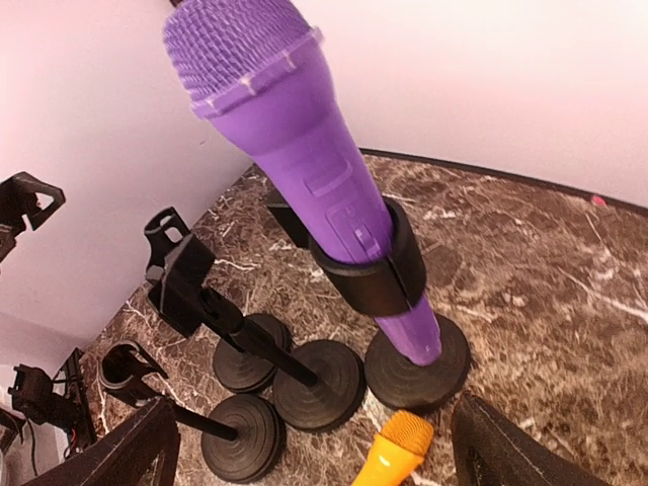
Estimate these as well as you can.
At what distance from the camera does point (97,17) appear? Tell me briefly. Looking through the camera, point (97,17) is about 51.3 cm away.
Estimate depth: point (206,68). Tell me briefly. The photo places point (206,68) at a depth of 8.5 cm.
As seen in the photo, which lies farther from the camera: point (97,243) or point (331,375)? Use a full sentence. Depth comparison of point (97,243) and point (331,375): the farther is point (97,243).
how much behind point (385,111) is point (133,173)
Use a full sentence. Compared with point (385,111), point (133,173) is farther from the lens by 13.5 cm.
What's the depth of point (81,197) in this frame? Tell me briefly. Along the camera's viewing axis, point (81,197) is 61.2 cm out.
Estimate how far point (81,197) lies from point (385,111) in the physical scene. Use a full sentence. Measured point to point, point (385,111) and point (81,197) are 62.2 cm apart.
